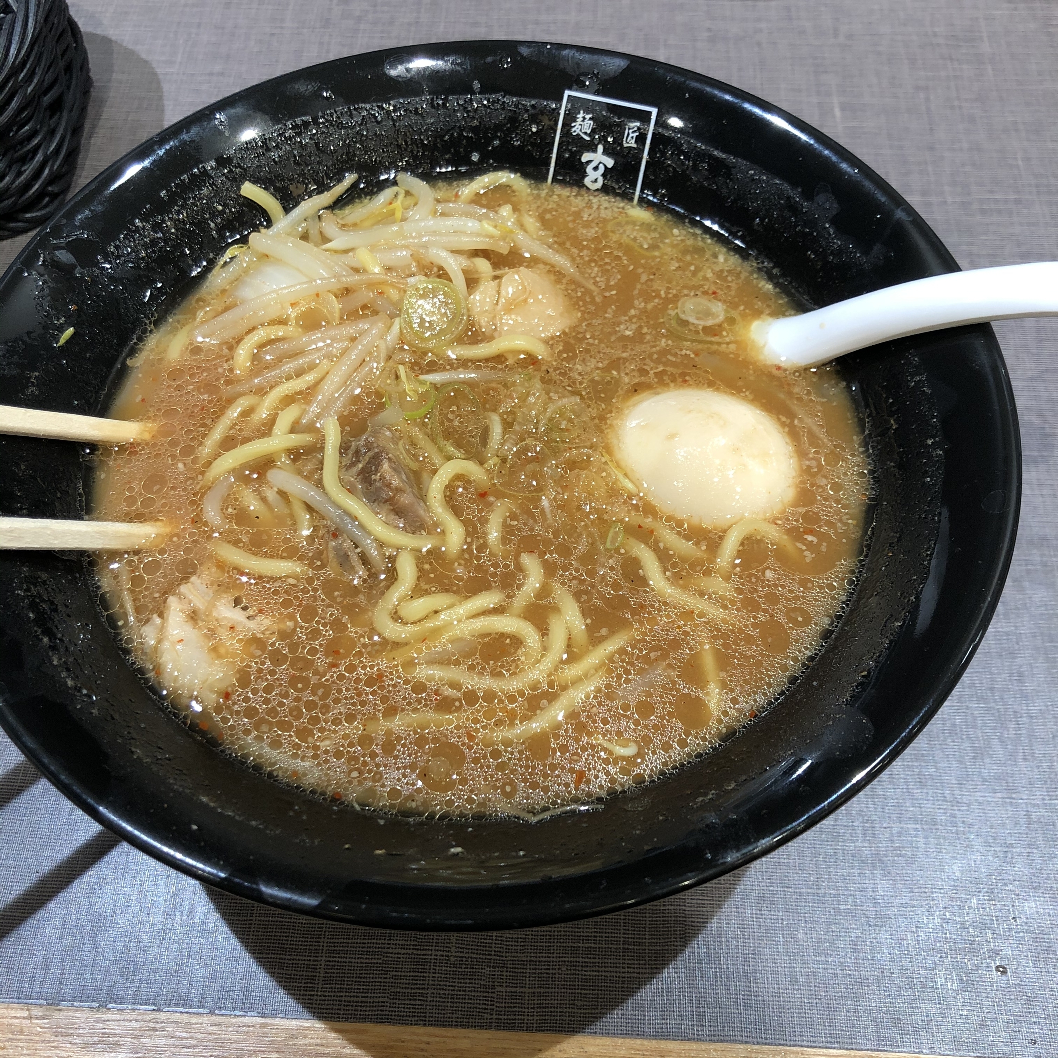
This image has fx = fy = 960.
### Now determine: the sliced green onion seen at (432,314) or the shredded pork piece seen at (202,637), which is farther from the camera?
the sliced green onion

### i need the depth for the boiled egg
20.9 centimetres

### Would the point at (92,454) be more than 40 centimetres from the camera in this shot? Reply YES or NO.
NO

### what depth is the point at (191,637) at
19.0 centimetres

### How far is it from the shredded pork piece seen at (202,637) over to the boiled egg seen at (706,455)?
11.2 centimetres

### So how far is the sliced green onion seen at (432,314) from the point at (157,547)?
8.3 centimetres

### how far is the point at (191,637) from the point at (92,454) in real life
5.3 centimetres

